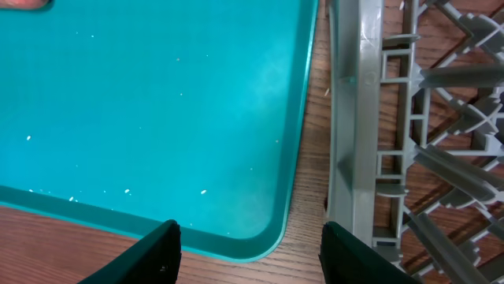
the teal tray at (154, 87) forward distance from tips along the tool axis - 161 millimeters
fingertip-to-teal tray at (154, 87) lateral offset - 88 millimeters to the left
Vertical fingertip aim correction toward the teal tray at (154, 87) (wrist cam) - up
